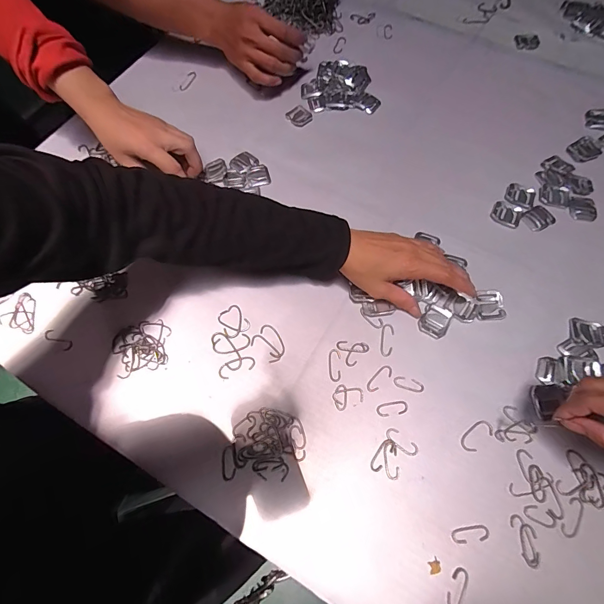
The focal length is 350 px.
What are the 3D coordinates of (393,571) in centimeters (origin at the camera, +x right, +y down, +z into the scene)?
(8.0, 23.5, 30.8)

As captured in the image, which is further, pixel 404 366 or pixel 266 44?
pixel 266 44

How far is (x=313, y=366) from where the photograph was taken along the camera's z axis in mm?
379

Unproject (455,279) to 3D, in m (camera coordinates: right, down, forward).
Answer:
(0.159, -0.023, 0.366)

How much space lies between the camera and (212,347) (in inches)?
15.33

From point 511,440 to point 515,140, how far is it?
397 mm

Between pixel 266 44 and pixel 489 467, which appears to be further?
pixel 266 44

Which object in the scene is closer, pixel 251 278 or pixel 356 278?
pixel 356 278

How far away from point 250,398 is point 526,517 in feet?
0.914

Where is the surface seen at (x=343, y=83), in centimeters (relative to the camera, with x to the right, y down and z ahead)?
(6.3, -33.1, 53.5)

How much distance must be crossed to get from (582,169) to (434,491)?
45.3 cm

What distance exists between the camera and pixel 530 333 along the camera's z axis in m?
0.386

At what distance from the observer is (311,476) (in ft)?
1.111

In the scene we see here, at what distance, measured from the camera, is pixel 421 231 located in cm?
44.0

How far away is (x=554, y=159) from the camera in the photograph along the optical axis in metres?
0.474

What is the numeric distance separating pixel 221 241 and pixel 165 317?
143 millimetres

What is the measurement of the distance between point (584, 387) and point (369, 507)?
0.209 metres

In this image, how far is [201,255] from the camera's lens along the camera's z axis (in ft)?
1.070

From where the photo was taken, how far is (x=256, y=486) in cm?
33.4

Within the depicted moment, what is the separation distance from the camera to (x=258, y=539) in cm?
31.8

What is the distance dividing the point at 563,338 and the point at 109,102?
0.584 metres
